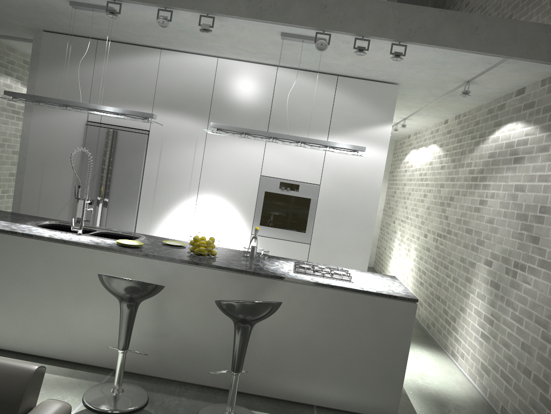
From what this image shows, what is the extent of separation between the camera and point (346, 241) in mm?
5553

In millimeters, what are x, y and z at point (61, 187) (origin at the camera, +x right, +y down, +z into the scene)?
(-2555, -228, 5686)

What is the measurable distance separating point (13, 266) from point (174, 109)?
2.56 m

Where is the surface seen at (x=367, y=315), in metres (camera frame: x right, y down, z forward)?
(0.71, 0.84, 3.68)

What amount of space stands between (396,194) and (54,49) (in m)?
6.90

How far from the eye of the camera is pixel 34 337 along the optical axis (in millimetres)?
3820

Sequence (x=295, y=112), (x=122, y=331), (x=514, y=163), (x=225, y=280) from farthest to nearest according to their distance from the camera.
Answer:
(x=295, y=112) → (x=514, y=163) → (x=225, y=280) → (x=122, y=331)

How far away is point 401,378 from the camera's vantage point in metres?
3.69

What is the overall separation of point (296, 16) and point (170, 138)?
7.47 feet

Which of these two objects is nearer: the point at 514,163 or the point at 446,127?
the point at 514,163

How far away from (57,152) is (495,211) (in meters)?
4.96

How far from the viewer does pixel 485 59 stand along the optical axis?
13.3 feet

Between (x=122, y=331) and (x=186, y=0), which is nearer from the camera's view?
(x=122, y=331)

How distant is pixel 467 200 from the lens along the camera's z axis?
5.77 metres

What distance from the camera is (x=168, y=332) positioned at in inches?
148

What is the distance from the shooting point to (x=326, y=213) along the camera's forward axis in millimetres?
5545

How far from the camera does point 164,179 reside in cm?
562

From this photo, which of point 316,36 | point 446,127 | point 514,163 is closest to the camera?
point 316,36

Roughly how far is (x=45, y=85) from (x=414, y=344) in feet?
17.6

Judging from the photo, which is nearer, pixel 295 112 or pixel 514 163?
pixel 514 163

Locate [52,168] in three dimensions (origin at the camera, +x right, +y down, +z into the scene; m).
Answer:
(-2.65, -0.45, 5.68)

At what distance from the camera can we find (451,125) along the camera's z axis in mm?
6935

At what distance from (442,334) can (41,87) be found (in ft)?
18.6
